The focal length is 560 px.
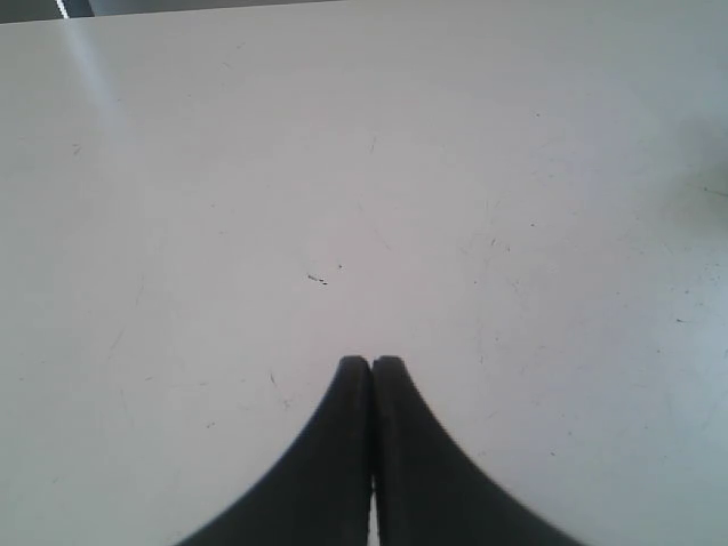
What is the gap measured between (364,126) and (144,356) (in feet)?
0.838

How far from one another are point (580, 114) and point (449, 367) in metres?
0.273

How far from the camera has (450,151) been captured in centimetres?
42.0

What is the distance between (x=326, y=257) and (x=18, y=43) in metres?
0.532

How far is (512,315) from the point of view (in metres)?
0.300

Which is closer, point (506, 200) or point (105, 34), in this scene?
point (506, 200)

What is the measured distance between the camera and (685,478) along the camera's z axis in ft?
0.770

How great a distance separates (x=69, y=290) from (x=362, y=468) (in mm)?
305

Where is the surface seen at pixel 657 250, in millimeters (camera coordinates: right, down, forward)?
(171, -13, 331)

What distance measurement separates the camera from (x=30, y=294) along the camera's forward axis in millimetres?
331

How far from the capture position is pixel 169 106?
19.61 inches

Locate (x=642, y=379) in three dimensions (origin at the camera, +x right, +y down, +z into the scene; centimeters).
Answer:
(13.1, 5.0, 26.9)

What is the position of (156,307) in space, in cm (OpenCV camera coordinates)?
(-11.7, 1.9, 31.8)

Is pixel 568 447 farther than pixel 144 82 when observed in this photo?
No

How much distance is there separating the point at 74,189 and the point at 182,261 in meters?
0.129

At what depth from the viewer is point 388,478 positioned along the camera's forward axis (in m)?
0.077

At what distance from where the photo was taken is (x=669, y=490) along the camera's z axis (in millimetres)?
231

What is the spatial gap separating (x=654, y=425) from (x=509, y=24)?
0.468 m

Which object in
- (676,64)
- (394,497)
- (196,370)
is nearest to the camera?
(394,497)

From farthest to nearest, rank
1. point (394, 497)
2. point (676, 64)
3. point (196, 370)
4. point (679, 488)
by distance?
1. point (676, 64)
2. point (196, 370)
3. point (679, 488)
4. point (394, 497)

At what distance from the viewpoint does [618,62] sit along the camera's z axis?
1.665ft

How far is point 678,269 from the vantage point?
319mm
